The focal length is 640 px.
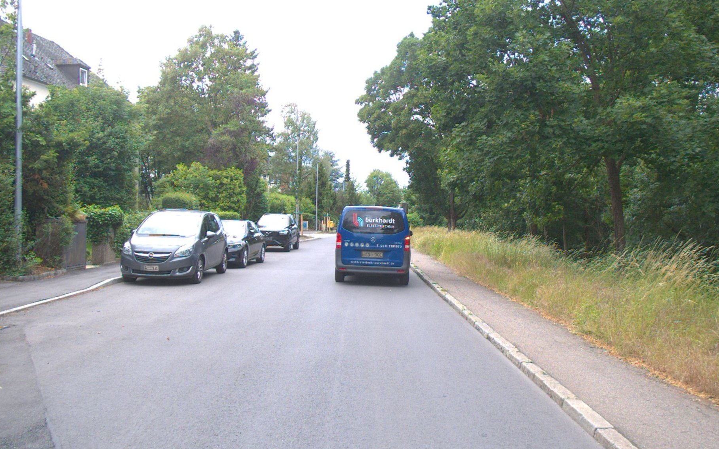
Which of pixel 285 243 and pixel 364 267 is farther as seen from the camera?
pixel 285 243

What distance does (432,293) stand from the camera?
1425 centimetres

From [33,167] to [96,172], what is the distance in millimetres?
10185

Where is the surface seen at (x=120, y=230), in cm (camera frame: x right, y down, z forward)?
(-690, 15, 1857)

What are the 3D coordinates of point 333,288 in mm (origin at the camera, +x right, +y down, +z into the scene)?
(-579, 1385, 14451)

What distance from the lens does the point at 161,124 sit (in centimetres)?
4523

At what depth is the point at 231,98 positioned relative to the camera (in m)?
45.3

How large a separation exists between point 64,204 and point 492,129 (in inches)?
448

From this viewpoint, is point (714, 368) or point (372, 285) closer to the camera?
point (714, 368)

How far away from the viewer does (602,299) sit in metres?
9.46

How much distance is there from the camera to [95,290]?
12900mm

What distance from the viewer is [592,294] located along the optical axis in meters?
9.61

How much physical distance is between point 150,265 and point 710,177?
13.2 m

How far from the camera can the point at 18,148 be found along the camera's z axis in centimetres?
1407

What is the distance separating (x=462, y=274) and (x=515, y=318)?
29.0ft

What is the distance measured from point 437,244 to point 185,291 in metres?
14.7

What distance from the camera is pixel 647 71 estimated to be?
17065mm

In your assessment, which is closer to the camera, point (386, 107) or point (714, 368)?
point (714, 368)

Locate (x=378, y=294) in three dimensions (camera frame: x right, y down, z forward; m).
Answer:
(0.41, 1.41, 13.43)

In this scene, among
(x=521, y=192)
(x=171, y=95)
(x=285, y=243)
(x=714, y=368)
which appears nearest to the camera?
(x=714, y=368)

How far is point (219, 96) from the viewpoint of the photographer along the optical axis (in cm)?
4910

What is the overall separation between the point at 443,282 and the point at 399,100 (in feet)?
125

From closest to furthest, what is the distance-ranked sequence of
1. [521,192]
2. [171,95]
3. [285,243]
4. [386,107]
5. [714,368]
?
[714,368] → [521,192] → [285,243] → [171,95] → [386,107]
